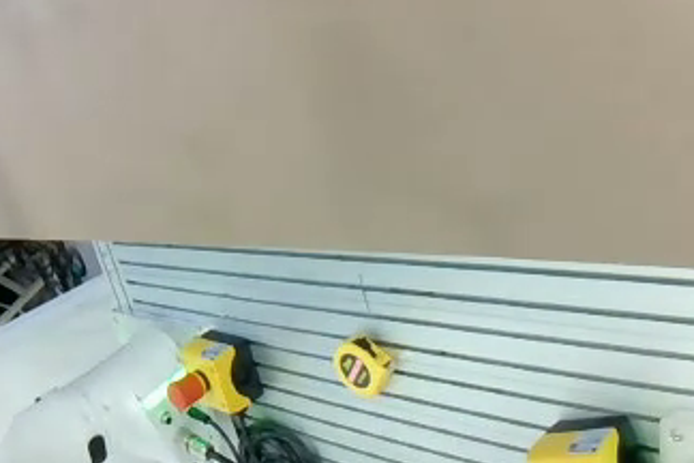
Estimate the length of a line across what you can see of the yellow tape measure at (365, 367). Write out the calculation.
Physical size ≈ 5.9 cm
Endpoints: (342, 345), (385, 387)
Apparent size = sqrt((385 - 342)^2 + (387 - 345)^2) = 60 px
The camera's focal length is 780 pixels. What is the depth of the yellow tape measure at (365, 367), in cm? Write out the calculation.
Depth = focal length * physical size / apparent size = 780 * 5.9 / 60 = 76.7 cm
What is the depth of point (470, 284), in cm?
64.2
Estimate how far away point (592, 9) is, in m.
0.327
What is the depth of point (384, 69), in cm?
42.9
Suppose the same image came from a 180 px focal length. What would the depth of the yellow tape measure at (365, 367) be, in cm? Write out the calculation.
Depth = focal length * physical size / apparent size = 180 * 5.9 / 60 = 17.7 cm
